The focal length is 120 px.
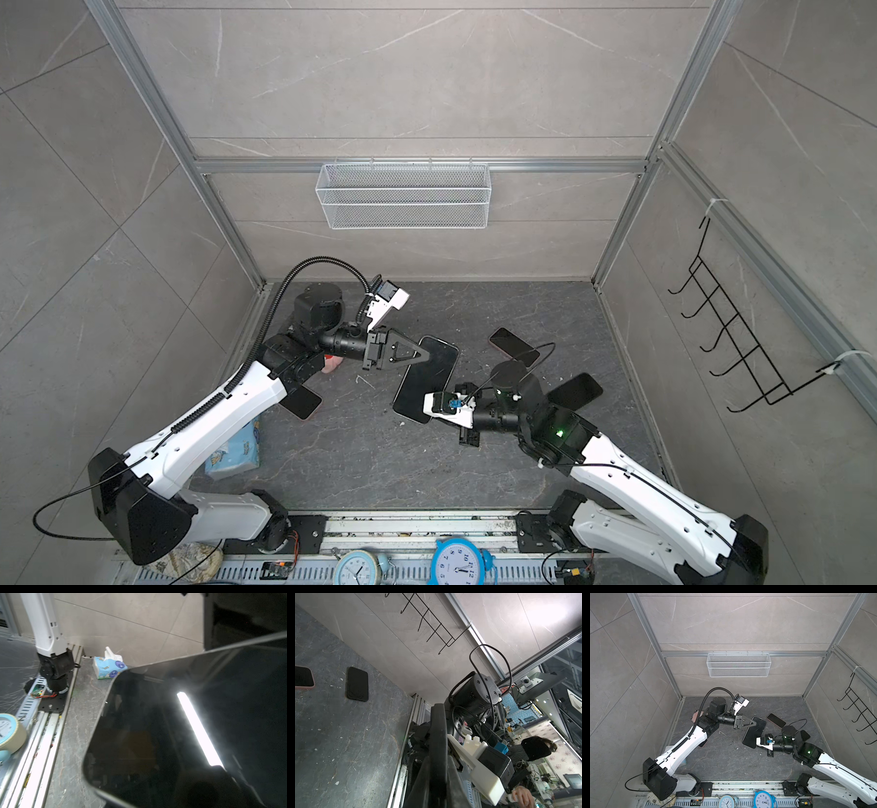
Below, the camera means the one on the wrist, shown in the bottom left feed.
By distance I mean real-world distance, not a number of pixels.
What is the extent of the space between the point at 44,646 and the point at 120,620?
0.407 metres

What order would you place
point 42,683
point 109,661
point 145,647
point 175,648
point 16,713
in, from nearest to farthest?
point 16,713
point 42,683
point 109,661
point 145,647
point 175,648

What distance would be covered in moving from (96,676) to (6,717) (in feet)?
1.068

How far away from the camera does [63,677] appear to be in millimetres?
360

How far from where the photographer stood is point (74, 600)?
0.476m

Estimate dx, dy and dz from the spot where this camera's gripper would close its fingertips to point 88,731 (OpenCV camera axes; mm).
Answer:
(-161, 39, 260)

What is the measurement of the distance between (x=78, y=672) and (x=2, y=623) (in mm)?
440

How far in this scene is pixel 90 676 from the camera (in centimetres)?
49.8

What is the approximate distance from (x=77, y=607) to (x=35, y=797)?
2.084 feet

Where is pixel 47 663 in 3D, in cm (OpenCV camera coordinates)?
(-25.9, -9.4, 29.2)

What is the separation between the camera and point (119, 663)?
53.4cm

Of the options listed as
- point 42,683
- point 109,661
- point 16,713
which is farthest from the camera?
point 109,661

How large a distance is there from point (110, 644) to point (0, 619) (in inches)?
20.75

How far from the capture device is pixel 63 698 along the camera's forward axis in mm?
380

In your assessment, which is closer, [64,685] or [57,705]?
[57,705]

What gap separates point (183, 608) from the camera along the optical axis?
60.9 centimetres

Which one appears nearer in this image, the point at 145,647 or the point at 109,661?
the point at 109,661

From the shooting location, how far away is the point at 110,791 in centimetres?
5.3

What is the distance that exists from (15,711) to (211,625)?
1.554 feet

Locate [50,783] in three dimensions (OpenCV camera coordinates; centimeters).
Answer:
(-21.4, 17.8, 24.9)

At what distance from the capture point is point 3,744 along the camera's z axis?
21.7cm

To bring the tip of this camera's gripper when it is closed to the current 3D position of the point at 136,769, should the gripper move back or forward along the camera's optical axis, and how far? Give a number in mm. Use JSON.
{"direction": "back", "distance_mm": 39}

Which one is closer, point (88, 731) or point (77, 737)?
point (77, 737)

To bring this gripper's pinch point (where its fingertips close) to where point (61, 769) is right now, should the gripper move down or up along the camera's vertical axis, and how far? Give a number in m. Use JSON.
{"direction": "down", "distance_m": 0.109}

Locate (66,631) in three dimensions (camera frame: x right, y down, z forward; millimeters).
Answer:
(-377, -313, 543)

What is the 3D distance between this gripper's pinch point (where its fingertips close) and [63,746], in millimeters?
301

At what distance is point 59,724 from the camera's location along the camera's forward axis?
0.329 metres
